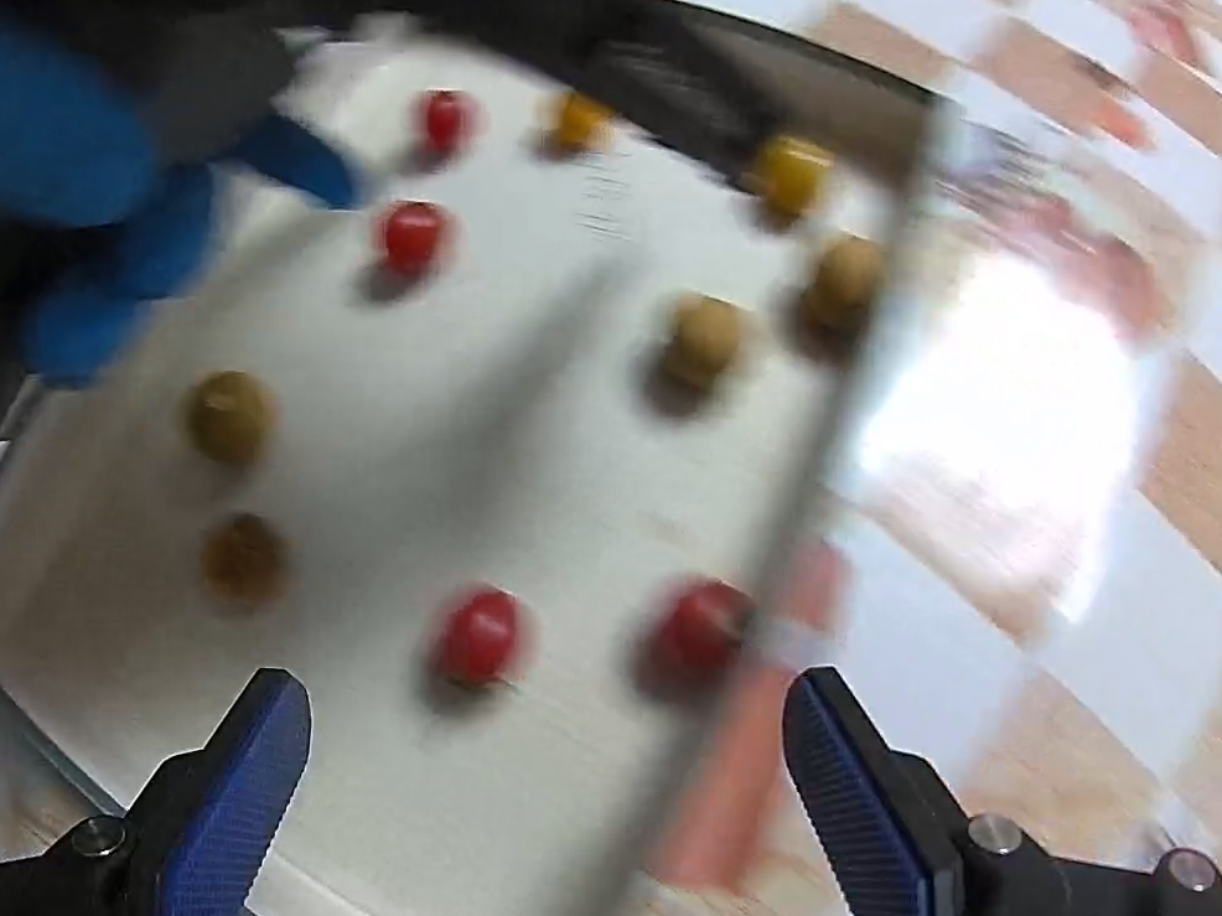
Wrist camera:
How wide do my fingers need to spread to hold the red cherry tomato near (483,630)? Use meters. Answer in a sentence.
To grasp the red cherry tomato near (483,630), the gripper must open about 0.019 m.
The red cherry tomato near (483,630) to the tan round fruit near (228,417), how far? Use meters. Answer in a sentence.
As the crow flies, the red cherry tomato near (483,630) to the tan round fruit near (228,417) is 0.094 m.
